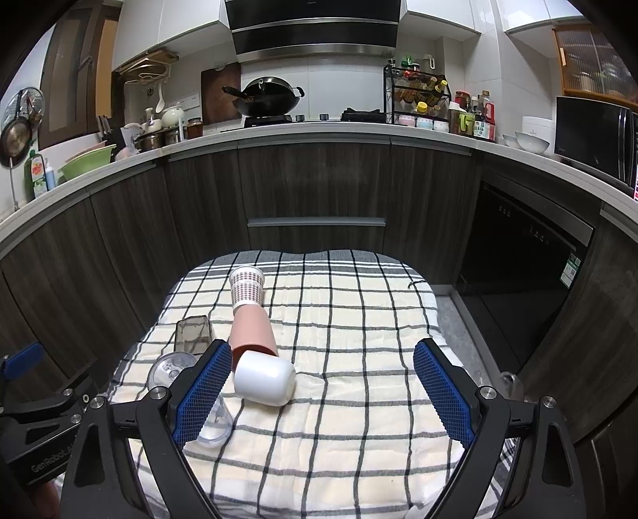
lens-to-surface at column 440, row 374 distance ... 84 millimeters
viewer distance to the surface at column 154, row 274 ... 889 millimeters
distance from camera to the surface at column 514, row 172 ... 588 millimeters
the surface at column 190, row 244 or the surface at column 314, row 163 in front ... the surface at column 314, row 163
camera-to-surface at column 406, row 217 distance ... 981 millimeters
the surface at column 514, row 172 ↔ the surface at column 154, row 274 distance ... 1460 millimeters
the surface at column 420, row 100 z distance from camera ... 1030 millimeters
